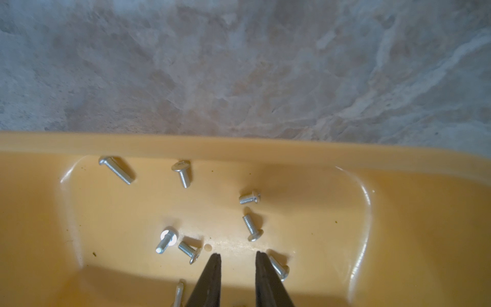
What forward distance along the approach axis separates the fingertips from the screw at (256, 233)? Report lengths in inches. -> 1.0 in
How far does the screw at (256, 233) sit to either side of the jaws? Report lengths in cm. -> right by 1.2 cm
